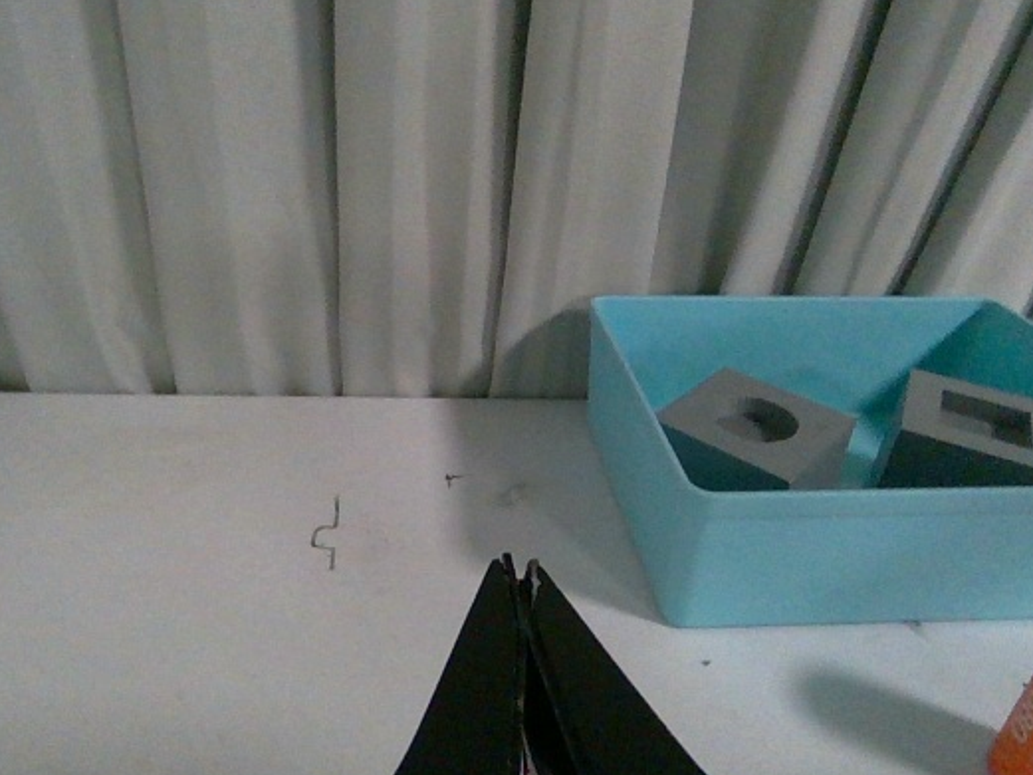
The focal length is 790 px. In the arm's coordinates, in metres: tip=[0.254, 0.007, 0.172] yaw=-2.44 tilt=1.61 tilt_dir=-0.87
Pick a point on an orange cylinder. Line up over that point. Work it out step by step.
Orange cylinder: at (1026, 760)
Spot straight below the gripper: below the picture
Error right in the picture ~ 0.267 m
Error up in the picture ~ 0.154 m
Picture right, in the arm's axes = (cos(yaw), sin(yaw)) = (cos(-2.44), sin(-2.44)) = (-0.764, -0.645)
Picture up, in the arm's axes = (-sin(yaw), cos(yaw)) = (0.645, -0.764)
Move = error right * picture right + error up * picture up = 0.267 * (-0.764, -0.645) + 0.154 * (0.645, -0.764) = (-0.105, -0.290) m
Target = tip + move = (0.254, 0.007) + (-0.105, -0.290) = (0.149, -0.283) m
Length of the move = sqrt((-0.105)**2 + (-0.290)**2) = 0.308 m
Lined up before moving (within 0.02 m)? 0.308 >= 0.02, so no
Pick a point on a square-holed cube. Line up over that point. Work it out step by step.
Square-holed cube: at (742, 433)
Spot straight below the gripper: below the picture
Error right in the picture ~ 0.187 m
Error up in the picture ~ 0.331 m
Picture right, in the arm's axes = (cos(yaw), sin(yaw)) = (cos(-2.44), sin(-2.44)) = (-0.764, -0.645)
Picture up, in the arm's axes = (-sin(yaw), cos(yaw)) = (0.645, -0.764)
Move = error right * picture right + error up * picture up = 0.187 * (-0.764, -0.645) + 0.331 * (0.645, -0.764) = (0.071, -0.373) m
Target = tip + move = (0.254, 0.007) + (0.071, -0.373) = (0.325, -0.366) m
Length of the move = sqrt(0.071**2 + (-0.373)**2) = 0.380 m
Lined up before moving (within 0.02 m)? 0.380 >= 0.02, so no
